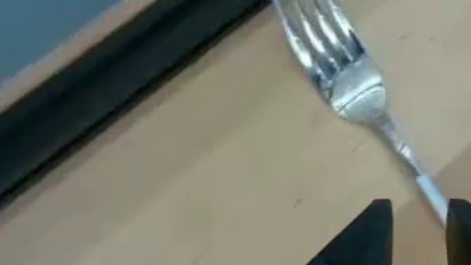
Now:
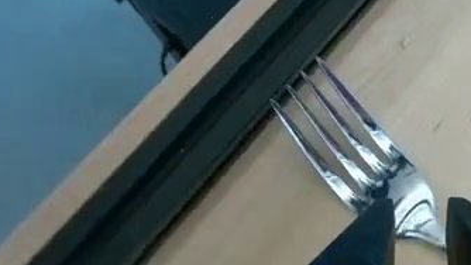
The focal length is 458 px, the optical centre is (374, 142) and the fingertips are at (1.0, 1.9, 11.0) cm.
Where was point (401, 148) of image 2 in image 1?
[363, 42]
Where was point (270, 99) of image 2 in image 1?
out of view
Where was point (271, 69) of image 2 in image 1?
out of view
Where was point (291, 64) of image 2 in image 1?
out of view
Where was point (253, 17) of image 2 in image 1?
out of view
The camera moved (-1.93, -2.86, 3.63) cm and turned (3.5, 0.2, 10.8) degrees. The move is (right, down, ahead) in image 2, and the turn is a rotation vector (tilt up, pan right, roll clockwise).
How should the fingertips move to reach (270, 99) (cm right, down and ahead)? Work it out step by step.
In image 1: out of view, so can't triangulate
Depth ≈ 14.3 cm
Right of the camera = (x - centre x) × depth / focal length = (270 - 374) × 14.3 / 458 = -3.2 cm
Down from the camera = (y - centre y) × depth / focal length = (99 - 142) × 14.3 / 458 = -1.3 cm
Offset = (right, down, depth) - fingertips = (-3.2, -1.3, 14.3) - (1.0, 1.9, 11.0) = (-4.2, -3.2, 3.3) cm
Would the fingertips close on that exact spot? no
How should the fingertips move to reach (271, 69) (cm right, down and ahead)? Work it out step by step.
In image 1: out of view, so can't triangulate
Depth ≈ 14.2 cm
Right of the camera = (x - centre x) × depth / focal length = (271 - 374) × 14.2 / 458 = -3.2 cm
Down from the camera = (y - centre y) × depth / focal length = (69 - 142) × 14.2 / 458 = -2.3 cm
Offset = (right, down, depth) - fingertips = (-3.2, -2.3, 14.2) - (1.0, 1.9, 11.0) = (-4.2, -4.2, 3.2) cm
Would the fingertips close on that exact spot? no
